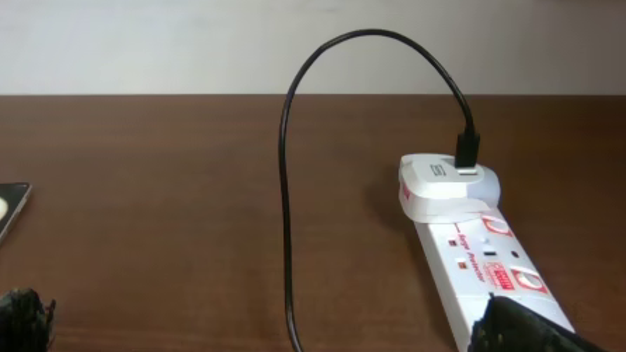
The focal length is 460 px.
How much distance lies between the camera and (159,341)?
0.29 meters

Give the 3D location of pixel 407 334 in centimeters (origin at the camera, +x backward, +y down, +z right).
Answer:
(-30.8, 10.2, 6.0)

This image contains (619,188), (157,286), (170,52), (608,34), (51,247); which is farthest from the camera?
(608,34)

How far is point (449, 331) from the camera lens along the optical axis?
1.022 feet

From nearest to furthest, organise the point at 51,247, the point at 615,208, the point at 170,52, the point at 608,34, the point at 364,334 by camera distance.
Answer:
the point at 364,334, the point at 51,247, the point at 615,208, the point at 170,52, the point at 608,34

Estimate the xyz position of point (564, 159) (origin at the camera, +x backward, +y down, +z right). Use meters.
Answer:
(-0.514, -0.019, 0.267)

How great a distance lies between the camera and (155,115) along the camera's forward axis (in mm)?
563

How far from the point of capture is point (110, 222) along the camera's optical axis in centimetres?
38.4

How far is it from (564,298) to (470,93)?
0.38 metres

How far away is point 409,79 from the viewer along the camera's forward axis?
639mm

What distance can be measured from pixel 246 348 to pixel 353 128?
32.8cm

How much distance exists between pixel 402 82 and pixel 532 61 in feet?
0.57

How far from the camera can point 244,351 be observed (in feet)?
0.95

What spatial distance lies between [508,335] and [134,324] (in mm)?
269

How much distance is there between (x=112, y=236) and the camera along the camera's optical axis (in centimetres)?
37.0

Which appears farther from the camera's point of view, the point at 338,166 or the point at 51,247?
the point at 338,166

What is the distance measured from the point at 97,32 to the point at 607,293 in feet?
1.95

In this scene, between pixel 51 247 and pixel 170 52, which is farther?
pixel 170 52

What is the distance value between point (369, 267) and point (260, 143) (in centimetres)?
21.3

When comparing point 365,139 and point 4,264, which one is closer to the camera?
point 4,264

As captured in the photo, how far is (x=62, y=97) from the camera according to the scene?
596 millimetres

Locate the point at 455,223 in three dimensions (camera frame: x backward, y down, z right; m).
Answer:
(-0.360, 0.035, 0.106)

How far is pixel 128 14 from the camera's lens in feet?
1.81
